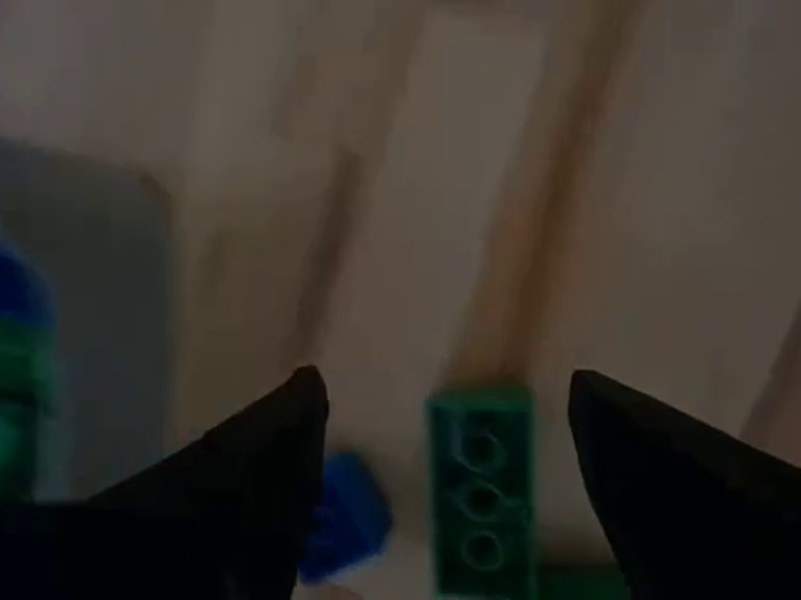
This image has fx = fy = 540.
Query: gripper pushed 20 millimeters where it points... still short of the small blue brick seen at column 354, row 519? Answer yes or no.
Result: Yes
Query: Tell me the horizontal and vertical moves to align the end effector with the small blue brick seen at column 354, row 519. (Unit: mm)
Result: left by 27; down by 67
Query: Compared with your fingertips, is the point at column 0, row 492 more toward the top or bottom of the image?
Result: Bottom
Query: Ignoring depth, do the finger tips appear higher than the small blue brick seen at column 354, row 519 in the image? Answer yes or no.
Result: Yes
